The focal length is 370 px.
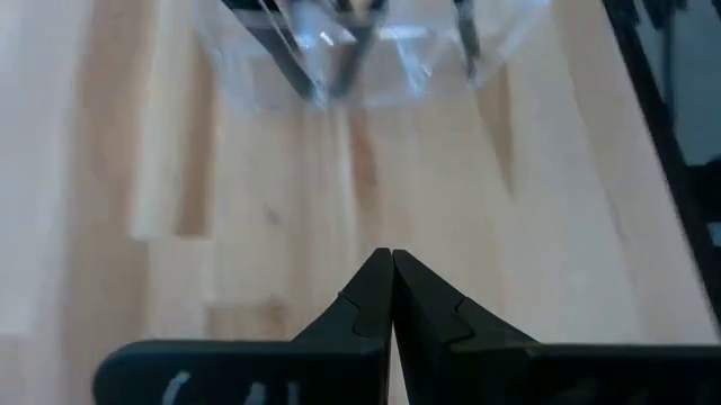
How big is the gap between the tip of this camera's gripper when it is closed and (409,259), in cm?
1.3

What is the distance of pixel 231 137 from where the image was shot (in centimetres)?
23.7

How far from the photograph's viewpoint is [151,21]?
0.837 ft

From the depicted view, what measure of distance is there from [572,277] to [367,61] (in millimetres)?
205

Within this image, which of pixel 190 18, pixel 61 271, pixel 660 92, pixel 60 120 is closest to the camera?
pixel 61 271

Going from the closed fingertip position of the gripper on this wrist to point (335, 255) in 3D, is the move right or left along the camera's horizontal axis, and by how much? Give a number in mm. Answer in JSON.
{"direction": "left", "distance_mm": 27}

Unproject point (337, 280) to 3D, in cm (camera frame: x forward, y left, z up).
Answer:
(21.8, 1.5, -4.4)

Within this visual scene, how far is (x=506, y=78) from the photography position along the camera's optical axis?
27.8 centimetres

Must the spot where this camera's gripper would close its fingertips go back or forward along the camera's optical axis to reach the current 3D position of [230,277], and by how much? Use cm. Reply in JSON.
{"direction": "forward", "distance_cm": 10.2}

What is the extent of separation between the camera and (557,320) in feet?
0.74

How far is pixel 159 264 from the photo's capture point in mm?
208

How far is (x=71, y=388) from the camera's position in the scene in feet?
0.61

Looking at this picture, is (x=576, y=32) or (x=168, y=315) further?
(x=576, y=32)

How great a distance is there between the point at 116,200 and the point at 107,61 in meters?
0.10

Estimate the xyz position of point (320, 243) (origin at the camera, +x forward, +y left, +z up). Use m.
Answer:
(0.223, 0.026, -0.023)

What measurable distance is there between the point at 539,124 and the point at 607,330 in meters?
0.15

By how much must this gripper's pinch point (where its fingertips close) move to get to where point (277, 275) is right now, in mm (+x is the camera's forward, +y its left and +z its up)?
(105, 60, -21)

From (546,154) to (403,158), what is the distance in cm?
10.6

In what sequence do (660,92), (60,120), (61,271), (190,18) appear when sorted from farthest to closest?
(660,92) > (190,18) > (60,120) > (61,271)

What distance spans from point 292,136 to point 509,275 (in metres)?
0.17

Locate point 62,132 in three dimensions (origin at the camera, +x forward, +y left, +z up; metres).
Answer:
(0.224, 0.187, 0.046)

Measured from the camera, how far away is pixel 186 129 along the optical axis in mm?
235

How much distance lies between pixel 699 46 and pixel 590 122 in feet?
0.46

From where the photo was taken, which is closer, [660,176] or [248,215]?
[248,215]

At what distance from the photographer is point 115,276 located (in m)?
0.20

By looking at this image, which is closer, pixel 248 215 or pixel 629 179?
pixel 248 215

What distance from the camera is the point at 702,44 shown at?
31.1cm
